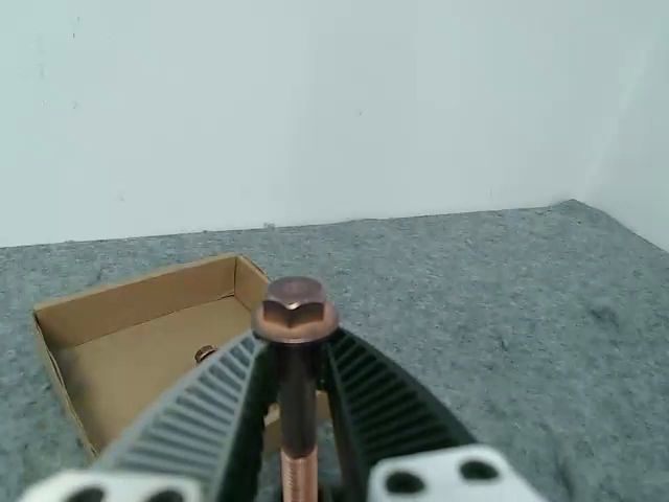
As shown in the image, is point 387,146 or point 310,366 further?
point 387,146

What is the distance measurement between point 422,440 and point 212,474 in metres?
0.034

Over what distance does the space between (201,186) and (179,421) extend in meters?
0.493

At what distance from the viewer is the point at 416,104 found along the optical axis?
583 mm

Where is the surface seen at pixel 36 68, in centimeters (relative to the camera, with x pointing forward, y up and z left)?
(41.7, 15.9, 25.5)

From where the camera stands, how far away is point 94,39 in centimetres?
41.8

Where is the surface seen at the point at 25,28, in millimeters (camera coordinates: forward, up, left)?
(395, 184, 252)

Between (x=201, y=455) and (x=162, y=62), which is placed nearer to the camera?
(x=201, y=455)

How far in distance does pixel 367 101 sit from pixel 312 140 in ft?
0.258

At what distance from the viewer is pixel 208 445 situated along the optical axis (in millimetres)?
79

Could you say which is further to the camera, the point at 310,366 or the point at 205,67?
the point at 205,67

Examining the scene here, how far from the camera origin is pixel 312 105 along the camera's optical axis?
0.535m

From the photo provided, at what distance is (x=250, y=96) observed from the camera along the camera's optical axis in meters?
0.503

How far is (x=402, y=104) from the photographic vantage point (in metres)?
0.576

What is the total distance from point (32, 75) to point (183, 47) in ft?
0.435

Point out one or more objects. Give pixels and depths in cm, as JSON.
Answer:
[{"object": "bolt", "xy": [297, 310], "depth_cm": 11.0}]

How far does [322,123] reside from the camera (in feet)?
1.819

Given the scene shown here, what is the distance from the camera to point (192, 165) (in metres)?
0.529
